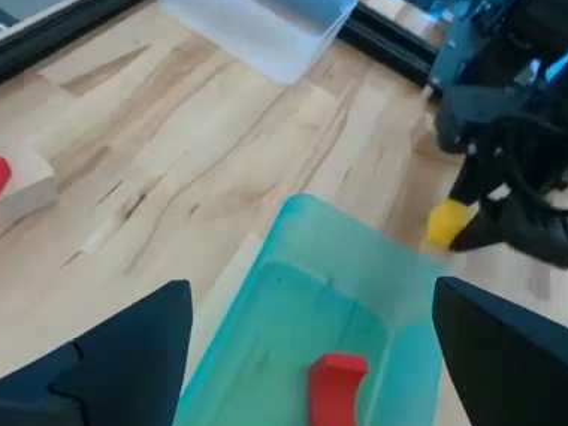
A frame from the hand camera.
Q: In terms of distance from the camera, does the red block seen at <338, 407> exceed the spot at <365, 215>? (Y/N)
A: N
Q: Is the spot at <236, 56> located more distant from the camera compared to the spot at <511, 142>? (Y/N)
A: Y
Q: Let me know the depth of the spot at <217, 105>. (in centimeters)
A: 44.7
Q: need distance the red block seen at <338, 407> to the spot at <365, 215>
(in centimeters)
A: 18.2
